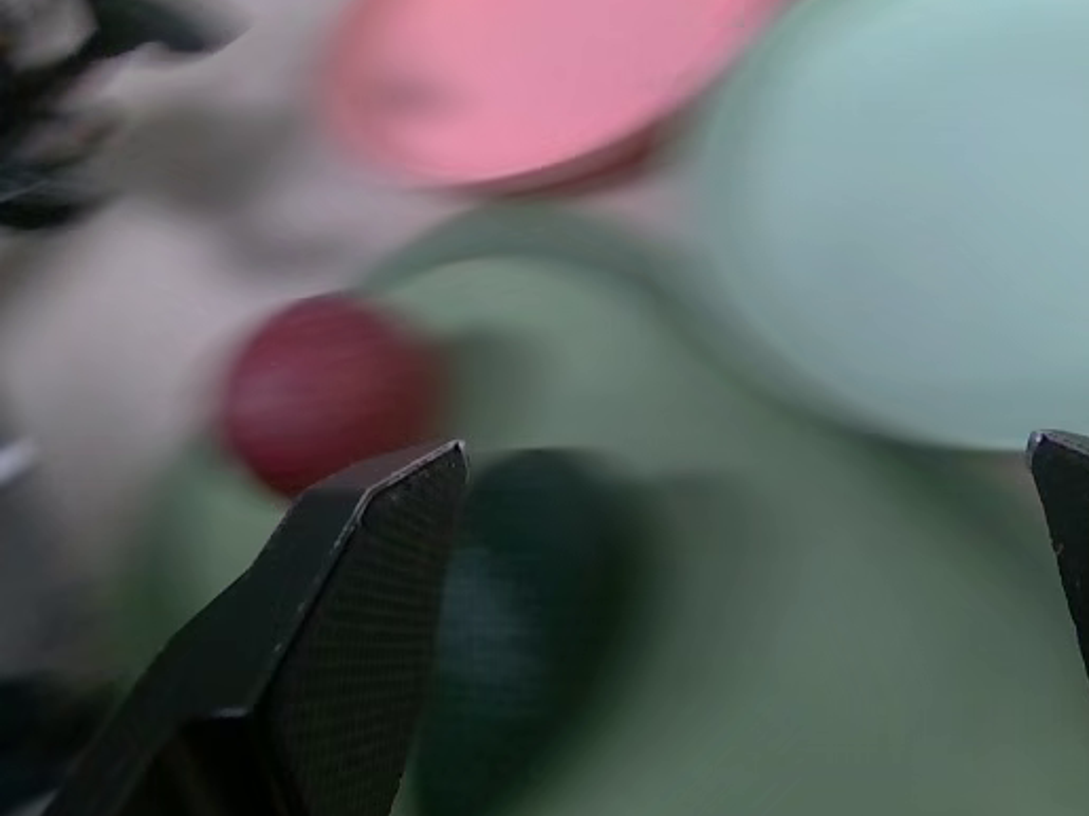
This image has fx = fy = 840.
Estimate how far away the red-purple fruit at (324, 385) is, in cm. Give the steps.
Physical span ≈ 5.8 cm
Edges: (218, 430), (425, 343)
Span in the image = sqrt((425 - 218)^2 + (430 - 343)^2) = 225 px
Depth = focal length * physical span / span in the image = 840 * 5.8 / 225 = 21.7 cm
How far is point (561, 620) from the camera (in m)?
0.171
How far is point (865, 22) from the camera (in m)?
0.279
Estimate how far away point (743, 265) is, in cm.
24.2
